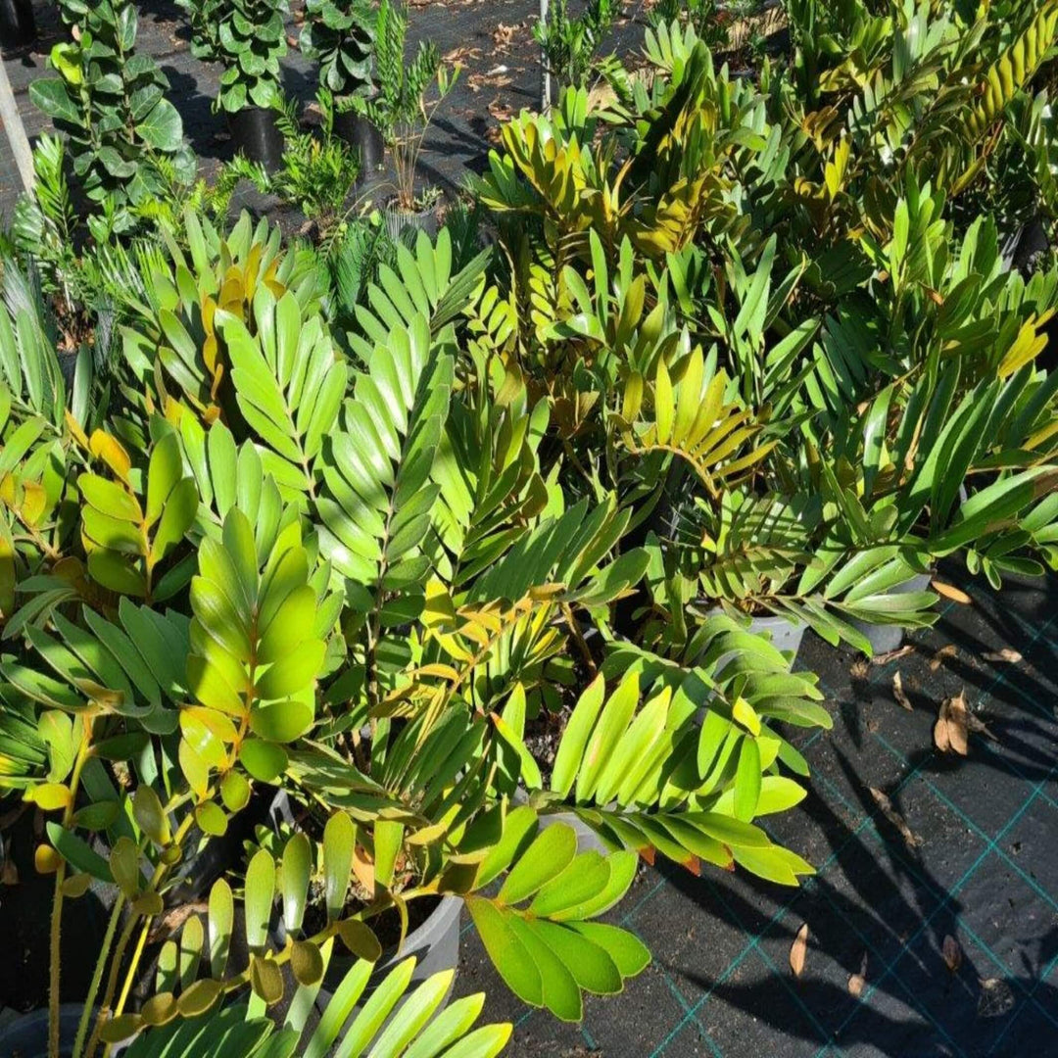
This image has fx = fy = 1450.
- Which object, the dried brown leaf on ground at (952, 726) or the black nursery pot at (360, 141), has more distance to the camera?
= black nursery pot
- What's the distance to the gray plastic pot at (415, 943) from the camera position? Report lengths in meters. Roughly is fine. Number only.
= 1.8
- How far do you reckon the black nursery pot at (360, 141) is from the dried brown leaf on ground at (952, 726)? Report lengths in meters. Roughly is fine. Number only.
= 2.4
